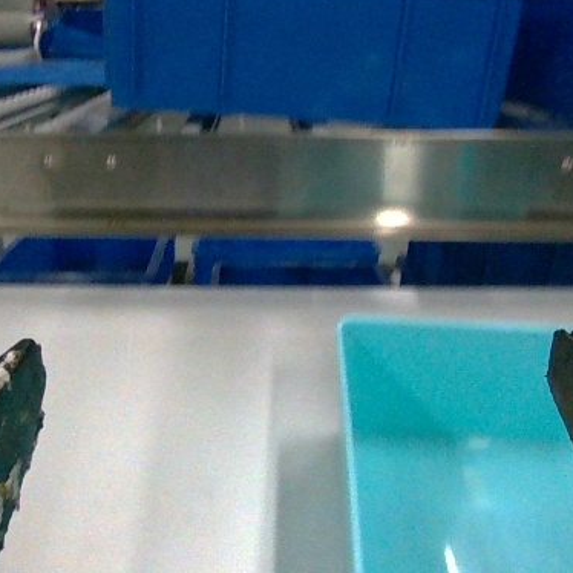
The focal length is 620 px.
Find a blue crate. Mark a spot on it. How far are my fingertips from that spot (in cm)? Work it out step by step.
Where the fingertips would meet: at (304, 359), depth ~ 10.0 cm
Blue crate: at (414, 55), depth ~ 67.5 cm
Forward = object depth - fingertip depth = 67.5 - 10.0 = 57.5 cm
Right of the fingertips ~ 16.9 cm
Down from the fingertips ~ -20.2 cm
Total distance = sqrt(forward**2 + right**2 + down**2) = sqrt(57.5**2 + 16.9**2 + (-20.2)**2) = 63.2 cm
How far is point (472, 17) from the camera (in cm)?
65.6
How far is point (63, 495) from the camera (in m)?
0.414
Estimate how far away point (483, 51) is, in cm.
67.1
